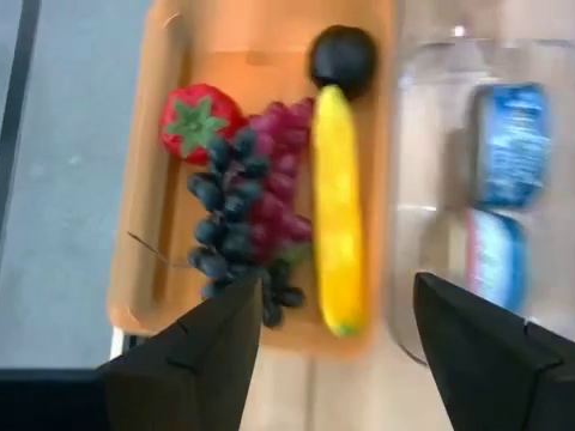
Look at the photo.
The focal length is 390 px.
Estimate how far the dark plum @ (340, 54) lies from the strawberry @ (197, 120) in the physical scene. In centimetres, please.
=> 11.5 cm
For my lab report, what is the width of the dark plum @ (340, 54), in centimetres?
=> 5.2 cm
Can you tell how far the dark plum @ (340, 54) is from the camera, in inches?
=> 11.1 in
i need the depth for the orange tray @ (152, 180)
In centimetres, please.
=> 30.8 cm
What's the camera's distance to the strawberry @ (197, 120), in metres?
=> 0.283 m
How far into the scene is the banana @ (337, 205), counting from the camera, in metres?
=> 0.279 m
